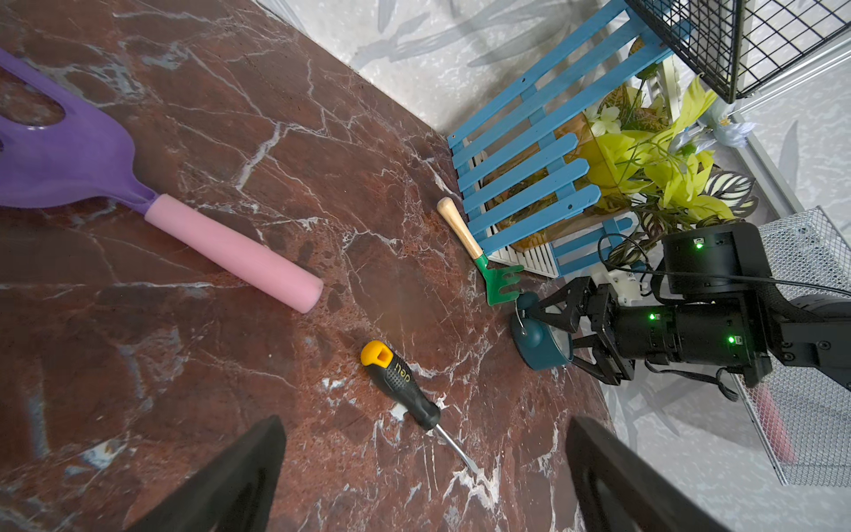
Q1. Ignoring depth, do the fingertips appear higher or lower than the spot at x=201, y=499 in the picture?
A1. Higher

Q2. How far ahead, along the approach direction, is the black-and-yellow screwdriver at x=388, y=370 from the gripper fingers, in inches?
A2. 4.1 in

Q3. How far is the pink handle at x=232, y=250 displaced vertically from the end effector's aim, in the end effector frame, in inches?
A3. 0.6 in up

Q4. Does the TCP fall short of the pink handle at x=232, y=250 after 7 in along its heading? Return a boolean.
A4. False

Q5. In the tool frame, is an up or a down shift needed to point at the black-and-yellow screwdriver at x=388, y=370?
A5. Down

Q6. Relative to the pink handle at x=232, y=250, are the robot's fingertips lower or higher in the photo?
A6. Lower

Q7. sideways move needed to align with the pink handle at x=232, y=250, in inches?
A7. 4.5 in to the left

